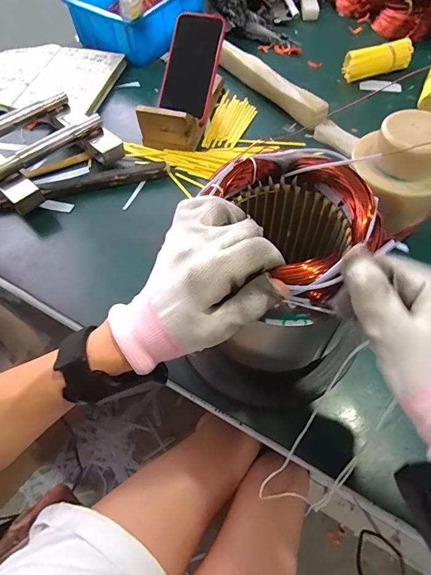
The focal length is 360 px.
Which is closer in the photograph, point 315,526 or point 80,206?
point 80,206

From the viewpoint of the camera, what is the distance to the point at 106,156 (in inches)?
21.09

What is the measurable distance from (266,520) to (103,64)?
31.96 inches

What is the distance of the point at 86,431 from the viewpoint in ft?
3.320

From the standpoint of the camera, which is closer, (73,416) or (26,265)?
(26,265)

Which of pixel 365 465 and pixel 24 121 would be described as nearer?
pixel 365 465

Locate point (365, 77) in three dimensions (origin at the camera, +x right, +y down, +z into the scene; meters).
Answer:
(0.261, -0.366, 0.632)

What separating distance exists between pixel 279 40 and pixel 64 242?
586 mm

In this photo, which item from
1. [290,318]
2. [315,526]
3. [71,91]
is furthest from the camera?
[315,526]

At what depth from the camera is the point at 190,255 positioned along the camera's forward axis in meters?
0.236

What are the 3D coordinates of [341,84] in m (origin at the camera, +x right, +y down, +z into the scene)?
(0.221, -0.358, 0.641)

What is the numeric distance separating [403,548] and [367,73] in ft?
2.608

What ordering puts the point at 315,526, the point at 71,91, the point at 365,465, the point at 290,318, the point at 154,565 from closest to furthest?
1. the point at 290,318
2. the point at 365,465
3. the point at 154,565
4. the point at 71,91
5. the point at 315,526

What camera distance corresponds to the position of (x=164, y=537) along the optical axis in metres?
0.469

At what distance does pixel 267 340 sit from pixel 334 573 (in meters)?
0.825

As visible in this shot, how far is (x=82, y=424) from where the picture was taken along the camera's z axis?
101.4 cm

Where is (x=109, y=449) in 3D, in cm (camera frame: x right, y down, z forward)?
(-29.4, 44.9, 100.8)

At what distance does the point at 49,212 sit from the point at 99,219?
7.5 centimetres

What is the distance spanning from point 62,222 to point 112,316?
29.8 centimetres

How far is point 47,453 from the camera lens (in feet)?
3.137

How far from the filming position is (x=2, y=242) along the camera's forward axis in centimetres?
49.0

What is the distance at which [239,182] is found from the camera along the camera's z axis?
0.299 m

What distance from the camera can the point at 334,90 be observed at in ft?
2.080
